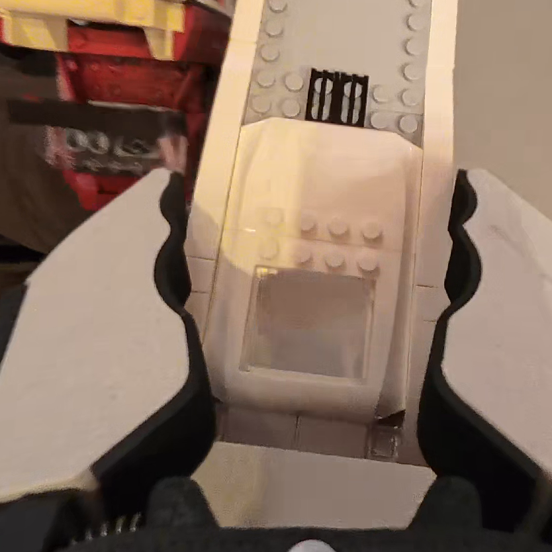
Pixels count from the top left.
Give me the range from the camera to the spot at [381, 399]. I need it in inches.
4.9

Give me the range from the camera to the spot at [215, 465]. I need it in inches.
12.7

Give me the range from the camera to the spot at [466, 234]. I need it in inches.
3.9

